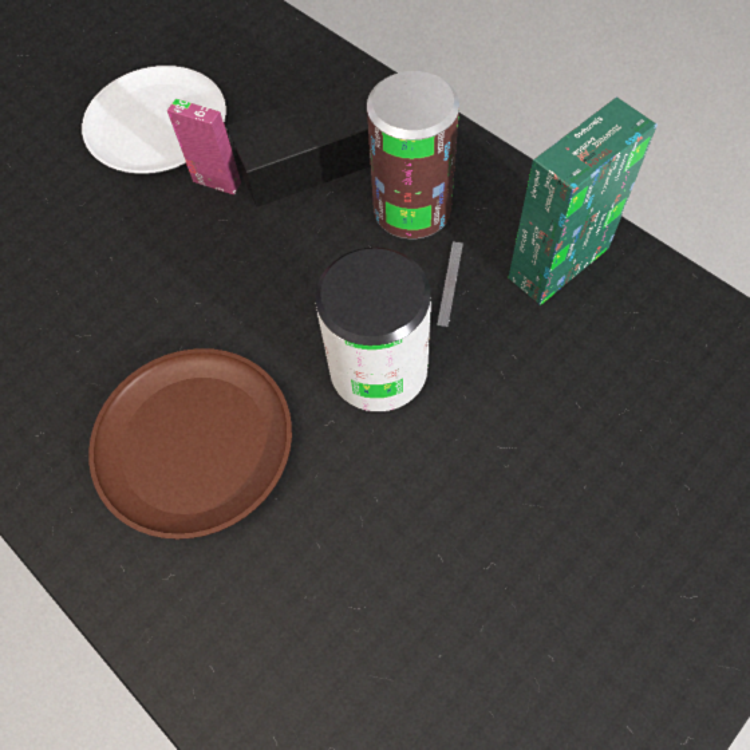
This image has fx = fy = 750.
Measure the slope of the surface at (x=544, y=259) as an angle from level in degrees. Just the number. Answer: 90
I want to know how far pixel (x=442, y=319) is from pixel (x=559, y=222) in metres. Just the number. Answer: 0.12
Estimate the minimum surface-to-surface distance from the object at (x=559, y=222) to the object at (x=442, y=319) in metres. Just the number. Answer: 0.04
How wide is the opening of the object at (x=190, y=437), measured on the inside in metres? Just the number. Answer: 0.14
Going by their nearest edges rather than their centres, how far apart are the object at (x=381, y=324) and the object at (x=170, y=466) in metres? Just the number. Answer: 0.04
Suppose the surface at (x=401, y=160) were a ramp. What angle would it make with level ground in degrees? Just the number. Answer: 90
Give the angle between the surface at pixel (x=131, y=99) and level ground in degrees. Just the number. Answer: 1
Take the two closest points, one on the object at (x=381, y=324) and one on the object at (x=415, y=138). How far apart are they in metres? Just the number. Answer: 0.08
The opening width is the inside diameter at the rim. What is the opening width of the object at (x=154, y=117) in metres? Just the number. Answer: 0.13
